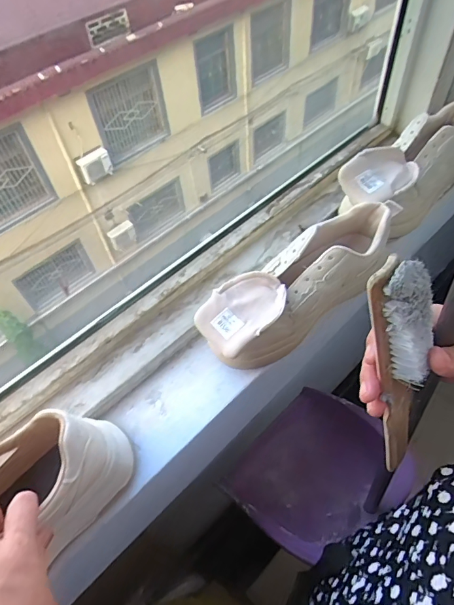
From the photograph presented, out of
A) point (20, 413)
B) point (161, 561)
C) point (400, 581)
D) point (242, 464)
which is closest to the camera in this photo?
point (400, 581)

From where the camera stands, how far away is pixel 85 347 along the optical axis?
46.1 cm

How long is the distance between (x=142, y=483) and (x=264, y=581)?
96.7cm

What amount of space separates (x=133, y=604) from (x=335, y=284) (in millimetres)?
858

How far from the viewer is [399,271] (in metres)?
0.250

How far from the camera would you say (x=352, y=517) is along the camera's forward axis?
0.667 m

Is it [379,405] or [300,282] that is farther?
[300,282]

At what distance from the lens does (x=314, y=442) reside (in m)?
0.748

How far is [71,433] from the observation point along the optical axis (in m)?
0.345

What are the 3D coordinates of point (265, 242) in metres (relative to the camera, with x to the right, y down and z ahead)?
(0.052, -0.081, 0.564)

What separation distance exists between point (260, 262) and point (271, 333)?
12.9cm

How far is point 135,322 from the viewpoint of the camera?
0.481 meters

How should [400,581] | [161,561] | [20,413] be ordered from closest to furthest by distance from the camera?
1. [400,581]
2. [20,413]
3. [161,561]

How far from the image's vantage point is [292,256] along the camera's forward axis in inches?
18.17

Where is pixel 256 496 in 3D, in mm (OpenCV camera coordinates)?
(52, 340, 723)

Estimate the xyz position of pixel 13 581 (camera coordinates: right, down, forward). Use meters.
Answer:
(-0.127, 0.166, 0.248)

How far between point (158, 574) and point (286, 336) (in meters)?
0.775

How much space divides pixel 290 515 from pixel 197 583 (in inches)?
20.23

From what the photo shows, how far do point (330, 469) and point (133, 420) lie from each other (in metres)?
0.419

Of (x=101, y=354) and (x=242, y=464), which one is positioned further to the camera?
(x=242, y=464)

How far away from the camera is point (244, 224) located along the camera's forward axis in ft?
1.799

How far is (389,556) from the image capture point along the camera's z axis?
335 mm

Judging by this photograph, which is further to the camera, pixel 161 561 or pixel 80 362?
pixel 161 561
